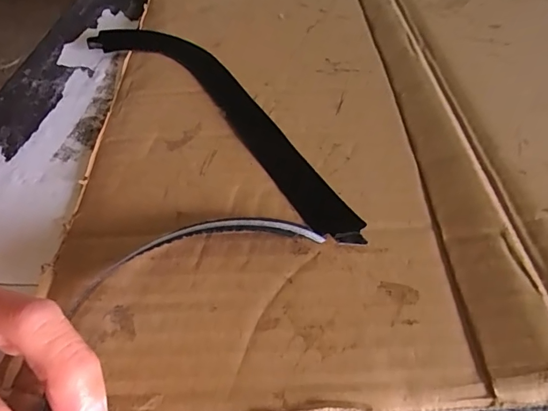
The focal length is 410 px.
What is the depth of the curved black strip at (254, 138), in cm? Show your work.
Opposite edges: (107, 29), (367, 242)
Real span ≈ 18.2 cm
Span in the image = √((367 - 107)² + (242 - 29)²) = 336 px
Distance from the camera = focal length · real span / span in the image = 410 · 18.2 / 336 = 22.2 cm
